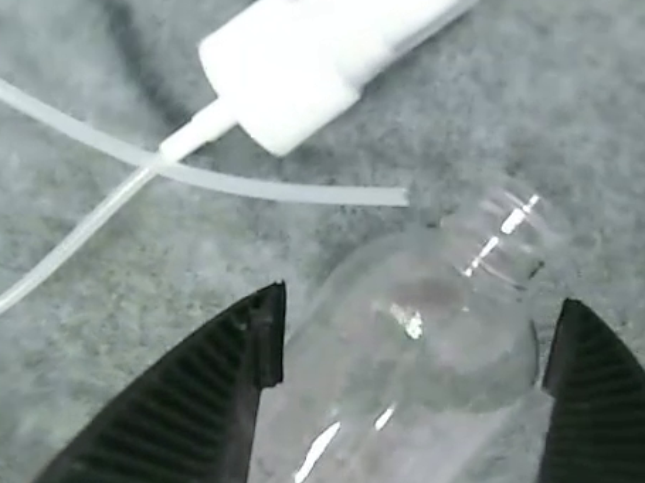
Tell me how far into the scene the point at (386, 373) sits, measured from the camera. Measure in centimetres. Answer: 15.0 centimetres
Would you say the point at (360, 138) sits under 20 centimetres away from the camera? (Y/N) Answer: Y
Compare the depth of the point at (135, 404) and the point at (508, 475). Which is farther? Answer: the point at (508, 475)
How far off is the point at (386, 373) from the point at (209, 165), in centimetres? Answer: 6.3 centimetres
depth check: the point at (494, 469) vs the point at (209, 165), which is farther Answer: the point at (494, 469)
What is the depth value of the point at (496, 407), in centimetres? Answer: 15.4 centimetres
